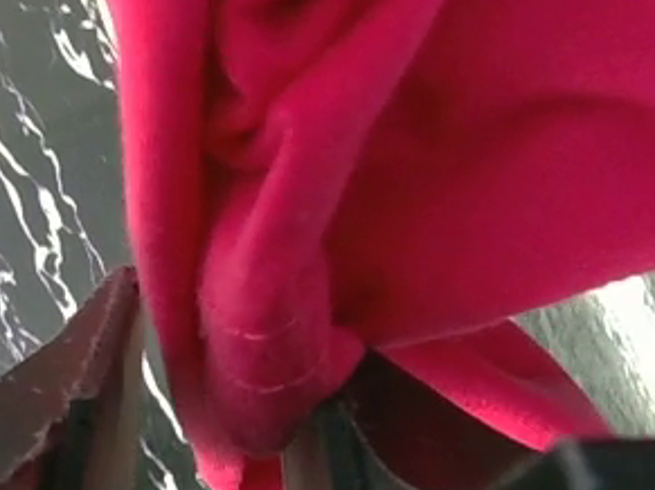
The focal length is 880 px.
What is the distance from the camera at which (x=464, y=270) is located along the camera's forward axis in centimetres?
13.1

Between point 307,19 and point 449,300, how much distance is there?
0.055 metres

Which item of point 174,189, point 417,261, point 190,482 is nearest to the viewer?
point 174,189

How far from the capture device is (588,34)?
0.405 feet

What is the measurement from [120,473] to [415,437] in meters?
0.046

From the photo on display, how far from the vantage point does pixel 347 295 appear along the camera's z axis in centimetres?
12.9

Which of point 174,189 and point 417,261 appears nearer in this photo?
point 174,189

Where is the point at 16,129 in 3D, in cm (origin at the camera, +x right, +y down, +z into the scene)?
(-14.9, -5.6, 40.7)

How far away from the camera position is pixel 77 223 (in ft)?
1.343

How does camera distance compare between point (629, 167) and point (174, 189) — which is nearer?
point (174, 189)

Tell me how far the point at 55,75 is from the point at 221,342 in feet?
1.003

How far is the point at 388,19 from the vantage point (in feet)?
0.303

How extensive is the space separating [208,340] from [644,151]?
0.069m

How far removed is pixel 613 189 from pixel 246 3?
6.6cm

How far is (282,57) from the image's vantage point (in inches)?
3.55

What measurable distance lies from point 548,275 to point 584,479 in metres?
0.097

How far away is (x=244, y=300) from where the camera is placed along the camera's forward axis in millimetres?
95

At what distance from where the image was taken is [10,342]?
0.496 metres

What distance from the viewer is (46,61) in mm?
374

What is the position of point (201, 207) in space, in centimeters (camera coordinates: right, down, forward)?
(-1.5, -0.4, 10.0)

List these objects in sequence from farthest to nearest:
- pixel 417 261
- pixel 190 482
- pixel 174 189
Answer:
pixel 190 482
pixel 417 261
pixel 174 189

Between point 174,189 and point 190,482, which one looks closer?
point 174,189

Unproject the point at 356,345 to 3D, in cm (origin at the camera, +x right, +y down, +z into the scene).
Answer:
(0.3, 1.2, 11.1)
